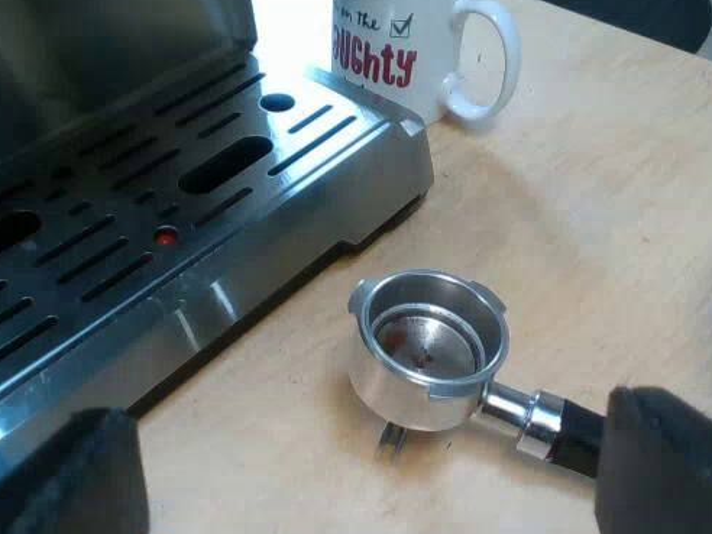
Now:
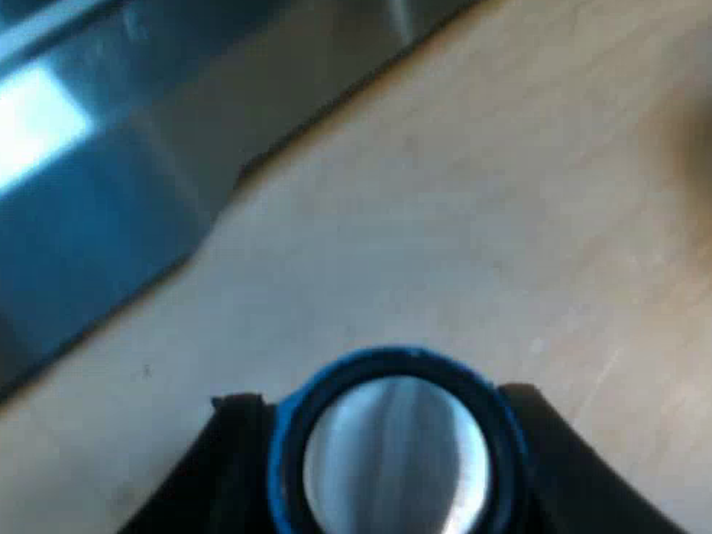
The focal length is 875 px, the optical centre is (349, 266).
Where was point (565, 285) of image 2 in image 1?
[273, 470]
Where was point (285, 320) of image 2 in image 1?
hidden
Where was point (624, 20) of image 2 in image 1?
[306, 341]
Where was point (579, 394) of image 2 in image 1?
[280, 520]
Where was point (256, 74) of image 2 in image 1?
[99, 390]
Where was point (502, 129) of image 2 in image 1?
[242, 401]
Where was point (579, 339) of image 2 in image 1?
[280, 494]
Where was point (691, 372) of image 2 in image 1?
[336, 501]
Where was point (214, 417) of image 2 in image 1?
on the gripper
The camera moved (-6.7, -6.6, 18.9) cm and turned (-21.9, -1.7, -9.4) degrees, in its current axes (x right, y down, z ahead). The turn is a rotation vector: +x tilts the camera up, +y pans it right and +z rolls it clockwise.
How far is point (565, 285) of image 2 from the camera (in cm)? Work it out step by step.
Same point in image 1: (273, 470)
Lens distortion: small
Corrected for the turn = (273, 470) rotated by (21.9, 1.7, 9.4) degrees = (296, 119)
Shift in x = 296 - 565 = -269 px
Pixels from centre = 296 - 349 = -53 px
Depth = (focal length · move right - pixels from centre · move ahead) / shift = (875 · (-6.7) - (-53) · 18.9) / (-269) = (-5862.5 - (-1001.7)) / (-269) = -4860.8 / (-269) = 18.1 cm
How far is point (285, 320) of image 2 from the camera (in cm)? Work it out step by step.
Same point in image 1: hidden, so can't triangulate
Depth ≈ 17.0 cm
